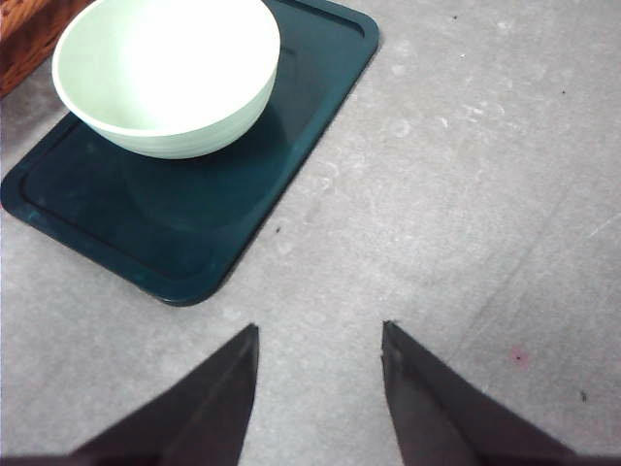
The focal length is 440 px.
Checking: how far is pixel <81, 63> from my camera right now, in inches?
10.6
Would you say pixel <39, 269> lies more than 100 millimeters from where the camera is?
Yes.
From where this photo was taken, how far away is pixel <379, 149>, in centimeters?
30.6
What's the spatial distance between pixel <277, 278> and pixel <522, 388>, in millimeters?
149
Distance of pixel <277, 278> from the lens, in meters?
0.264
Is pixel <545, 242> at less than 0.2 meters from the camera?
No.
